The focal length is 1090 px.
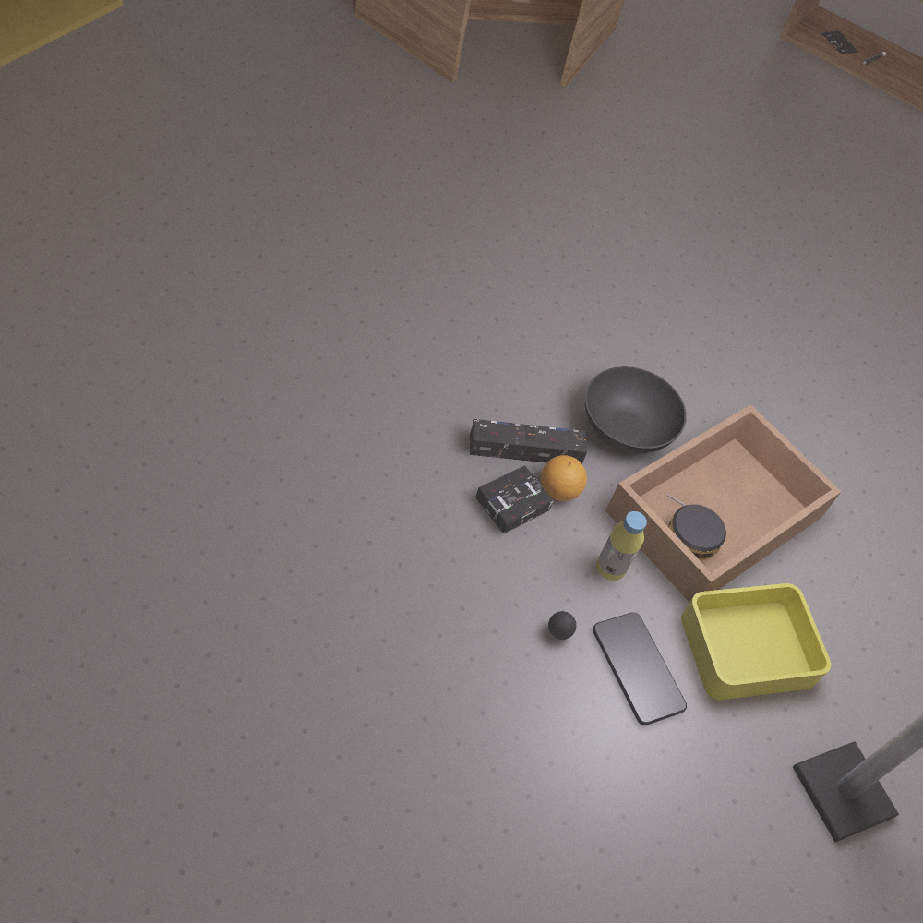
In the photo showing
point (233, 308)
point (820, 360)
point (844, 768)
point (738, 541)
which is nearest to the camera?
point (844, 768)

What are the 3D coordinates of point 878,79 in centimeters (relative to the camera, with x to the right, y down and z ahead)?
(96.7, -88.5, 253.3)

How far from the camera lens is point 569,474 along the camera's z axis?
1643 mm

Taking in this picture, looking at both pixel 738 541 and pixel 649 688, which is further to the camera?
pixel 738 541

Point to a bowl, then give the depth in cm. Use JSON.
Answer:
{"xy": [634, 410], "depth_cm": 181.9}

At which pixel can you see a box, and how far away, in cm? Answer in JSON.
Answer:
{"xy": [525, 441], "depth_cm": 169.7}

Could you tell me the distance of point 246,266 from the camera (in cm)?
187.5

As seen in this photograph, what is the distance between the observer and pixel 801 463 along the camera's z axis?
172.3 cm

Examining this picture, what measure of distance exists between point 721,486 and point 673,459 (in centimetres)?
12.6

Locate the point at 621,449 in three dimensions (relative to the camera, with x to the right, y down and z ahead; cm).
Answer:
(25.4, -1.8, 173.0)

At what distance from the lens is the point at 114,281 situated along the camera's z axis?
1805 mm

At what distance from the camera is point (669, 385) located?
179.1cm

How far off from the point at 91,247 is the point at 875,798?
1481 mm

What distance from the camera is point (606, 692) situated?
4.957ft

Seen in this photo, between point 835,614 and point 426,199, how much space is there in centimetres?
103.9

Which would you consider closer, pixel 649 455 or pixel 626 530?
pixel 626 530

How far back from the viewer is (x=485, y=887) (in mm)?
1330

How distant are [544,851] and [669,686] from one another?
0.30 metres

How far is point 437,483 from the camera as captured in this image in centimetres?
167.2
